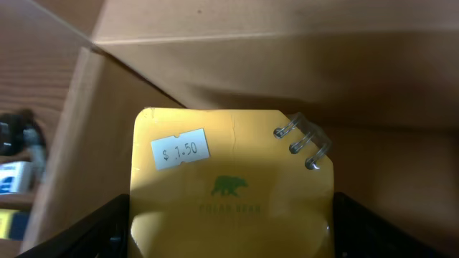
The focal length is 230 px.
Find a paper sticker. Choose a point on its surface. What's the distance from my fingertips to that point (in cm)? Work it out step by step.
Where the fingertips would meet: pixel (226, 213), depth: about 9.5 cm
Paper sticker: pixel (182, 149), depth: about 8.2 cm
Forward = object depth - fingertip depth = 8.2 - 9.5 = -1.3 cm
Right of the fingertips: about -1.6 cm
Down from the fingertips: about -2.7 cm
Straight-line distance = sqrt(forward^2 + right^2 + down^2) = sqrt((-1.3)^2 + (-1.6)^2 + (-2.7)^2) = 3.4 cm
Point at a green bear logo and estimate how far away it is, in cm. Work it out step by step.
Pixel: (228, 183)
Edge pixels: (215, 185), (247, 186)
Span in pixels = sqrt((247 - 215)^2 + (186 - 185)^2) = 32 px
Actual span: about 1.1 cm
Distance = focal length * actual span / span in pixels = 230 * 1.1 / 32 = 7.9 cm
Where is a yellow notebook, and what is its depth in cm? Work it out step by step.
Pixel: (232, 200)
Edge pixels: (130, 183), (333, 183)
Span in pixels = 333 - 130 = 203 px
Actual span: about 7.0 cm
Distance = focal length * actual span / span in pixels = 230 * 7.0 / 203 = 7.9 cm
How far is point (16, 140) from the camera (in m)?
0.238
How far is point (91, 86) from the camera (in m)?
0.108
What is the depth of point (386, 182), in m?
0.138
